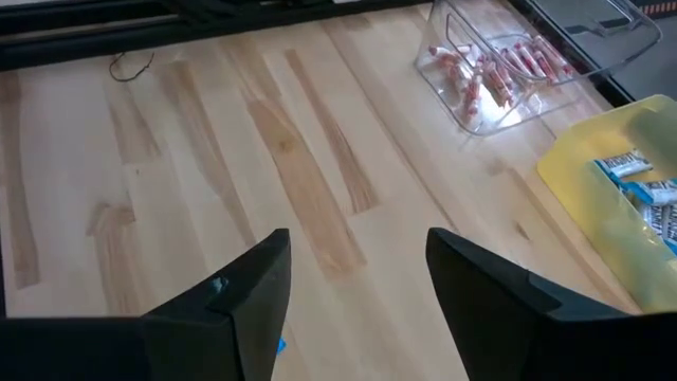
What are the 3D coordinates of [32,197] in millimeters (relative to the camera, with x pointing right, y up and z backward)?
(-263, -8, -295)

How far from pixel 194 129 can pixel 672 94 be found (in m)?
0.685

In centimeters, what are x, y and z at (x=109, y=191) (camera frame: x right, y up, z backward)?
(-20.5, -0.3, -31.0)

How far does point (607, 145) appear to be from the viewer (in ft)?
1.462

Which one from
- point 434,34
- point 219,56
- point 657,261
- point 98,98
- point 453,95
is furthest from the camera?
point 434,34

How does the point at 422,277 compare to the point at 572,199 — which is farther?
the point at 572,199

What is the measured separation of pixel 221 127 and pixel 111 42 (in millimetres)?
161

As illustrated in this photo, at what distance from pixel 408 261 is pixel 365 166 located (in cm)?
10.9

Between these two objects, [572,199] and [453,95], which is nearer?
[572,199]

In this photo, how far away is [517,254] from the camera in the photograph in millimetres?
351

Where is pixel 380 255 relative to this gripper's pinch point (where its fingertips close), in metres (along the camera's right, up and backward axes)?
(0.031, -0.045, -0.216)

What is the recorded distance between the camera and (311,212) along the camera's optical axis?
33.4 centimetres

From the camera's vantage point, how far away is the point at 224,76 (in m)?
0.397

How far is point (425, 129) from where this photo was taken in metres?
0.411

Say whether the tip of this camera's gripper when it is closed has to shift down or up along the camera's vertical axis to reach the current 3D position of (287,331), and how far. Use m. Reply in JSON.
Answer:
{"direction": "down", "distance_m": 0.098}

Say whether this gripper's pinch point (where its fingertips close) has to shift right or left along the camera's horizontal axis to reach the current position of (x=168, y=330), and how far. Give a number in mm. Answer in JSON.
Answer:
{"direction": "left", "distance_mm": 30}

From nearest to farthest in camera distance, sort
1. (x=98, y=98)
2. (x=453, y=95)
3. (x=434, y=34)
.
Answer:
(x=98, y=98) → (x=453, y=95) → (x=434, y=34)

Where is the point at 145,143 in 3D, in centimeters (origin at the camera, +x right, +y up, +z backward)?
(-18.8, 4.4, -33.9)

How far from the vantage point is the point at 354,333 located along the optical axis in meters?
0.288

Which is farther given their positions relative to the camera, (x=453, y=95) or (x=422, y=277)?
(x=453, y=95)

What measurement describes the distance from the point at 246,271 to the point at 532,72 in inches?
21.13

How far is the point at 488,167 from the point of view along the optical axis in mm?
399

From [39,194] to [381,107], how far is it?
0.350m

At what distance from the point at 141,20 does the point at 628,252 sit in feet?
1.910

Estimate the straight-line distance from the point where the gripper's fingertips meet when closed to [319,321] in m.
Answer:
0.203

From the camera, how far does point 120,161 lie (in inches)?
12.80

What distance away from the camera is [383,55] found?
0.460 meters
